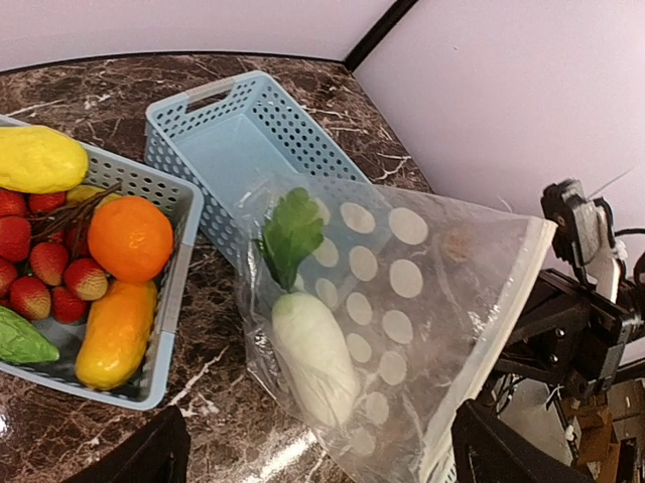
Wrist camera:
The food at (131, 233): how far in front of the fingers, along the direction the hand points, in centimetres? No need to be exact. 16 centimetres
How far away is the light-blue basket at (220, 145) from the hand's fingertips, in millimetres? 436 millimetres
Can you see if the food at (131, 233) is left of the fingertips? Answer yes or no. yes
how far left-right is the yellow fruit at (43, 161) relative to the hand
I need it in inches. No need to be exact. 9 inches left
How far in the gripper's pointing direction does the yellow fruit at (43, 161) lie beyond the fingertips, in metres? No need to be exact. 0.16 metres
